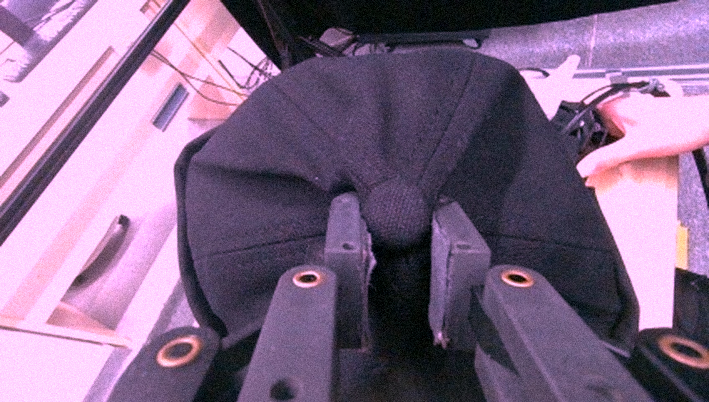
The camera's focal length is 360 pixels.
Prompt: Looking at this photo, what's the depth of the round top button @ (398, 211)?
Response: 9.3 cm

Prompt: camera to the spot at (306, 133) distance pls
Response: 12.4 cm

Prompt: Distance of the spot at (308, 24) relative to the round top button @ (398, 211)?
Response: 169.0 cm

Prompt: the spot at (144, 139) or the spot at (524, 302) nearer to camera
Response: the spot at (524, 302)

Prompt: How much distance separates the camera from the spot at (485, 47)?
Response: 146.5 cm

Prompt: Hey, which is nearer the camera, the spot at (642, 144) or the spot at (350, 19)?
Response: the spot at (642, 144)

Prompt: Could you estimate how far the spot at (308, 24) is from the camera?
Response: 158.0 cm

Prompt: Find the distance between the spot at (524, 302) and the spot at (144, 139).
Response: 161.4 cm

